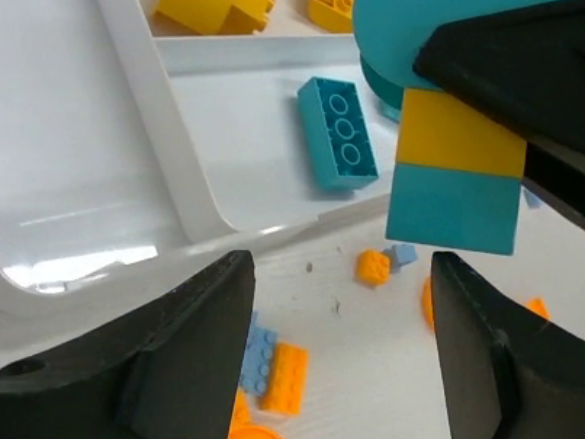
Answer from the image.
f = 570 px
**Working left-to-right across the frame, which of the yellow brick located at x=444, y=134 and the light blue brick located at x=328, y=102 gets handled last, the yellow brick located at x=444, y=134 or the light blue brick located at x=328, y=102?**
The yellow brick.

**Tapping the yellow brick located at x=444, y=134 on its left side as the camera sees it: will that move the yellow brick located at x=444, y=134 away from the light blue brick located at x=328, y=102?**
Yes.

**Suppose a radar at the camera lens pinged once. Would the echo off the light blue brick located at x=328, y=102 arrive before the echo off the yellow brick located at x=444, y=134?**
No.

